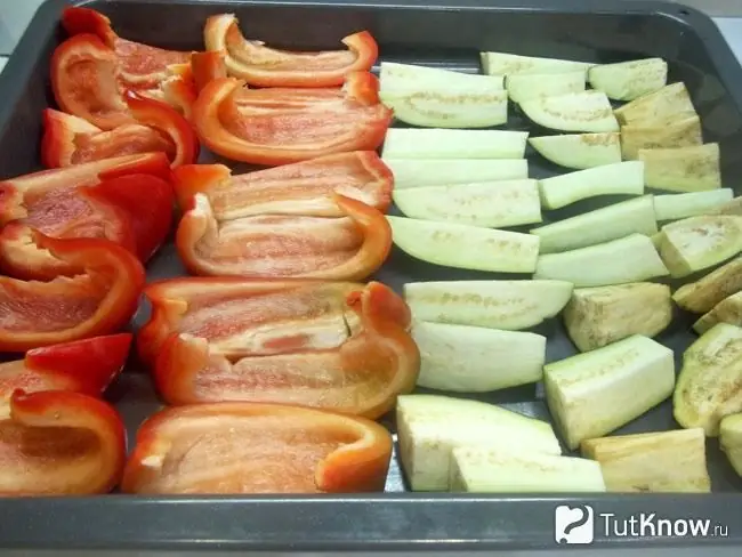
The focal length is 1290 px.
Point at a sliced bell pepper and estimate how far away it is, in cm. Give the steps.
Pixel: (281, 342)
Endpoints: (142, 333), (418, 354)
Size in pixels = √((418 − 142)² + (354 − 333)²) = 277 px
Actual size ≈ 11.0 cm
Distance = focal length × actual size / size in pixels = 1290 × 11.0 / 277 = 51.2 cm
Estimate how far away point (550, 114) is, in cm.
64.1
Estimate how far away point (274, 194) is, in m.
0.59
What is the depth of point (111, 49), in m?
0.65
